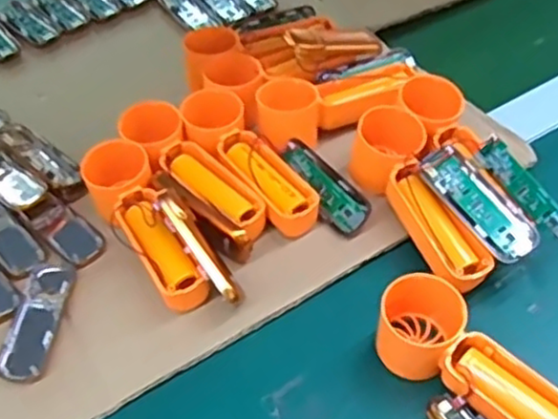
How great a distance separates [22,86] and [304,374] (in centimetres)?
36.4

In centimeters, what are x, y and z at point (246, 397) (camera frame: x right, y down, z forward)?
(-1.8, 10.4, 38.5)

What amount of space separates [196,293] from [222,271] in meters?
0.020

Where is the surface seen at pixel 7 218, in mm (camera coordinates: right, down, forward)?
(-189, 6, 477)

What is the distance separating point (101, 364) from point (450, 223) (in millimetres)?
224

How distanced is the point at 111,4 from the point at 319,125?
10.59 inches

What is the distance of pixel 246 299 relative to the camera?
421 millimetres

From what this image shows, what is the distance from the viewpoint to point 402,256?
435 millimetres

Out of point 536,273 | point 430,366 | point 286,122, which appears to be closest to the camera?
point 430,366

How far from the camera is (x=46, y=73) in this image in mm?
598

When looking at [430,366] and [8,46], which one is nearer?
[430,366]

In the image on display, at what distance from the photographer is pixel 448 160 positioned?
1.417 feet

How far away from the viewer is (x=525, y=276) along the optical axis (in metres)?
0.430

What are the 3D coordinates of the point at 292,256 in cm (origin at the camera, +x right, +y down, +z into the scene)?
(0.9, 3.0, 44.2)

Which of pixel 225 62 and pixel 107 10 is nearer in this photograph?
pixel 225 62

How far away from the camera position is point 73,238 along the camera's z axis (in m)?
0.458

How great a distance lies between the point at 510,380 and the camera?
1.181ft

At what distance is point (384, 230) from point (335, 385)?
109 millimetres

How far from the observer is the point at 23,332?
412mm

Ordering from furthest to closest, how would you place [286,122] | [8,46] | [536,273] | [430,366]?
1. [8,46]
2. [286,122]
3. [536,273]
4. [430,366]

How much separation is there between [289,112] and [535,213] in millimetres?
174

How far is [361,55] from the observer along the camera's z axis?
0.545m

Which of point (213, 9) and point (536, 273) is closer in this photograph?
point (536, 273)
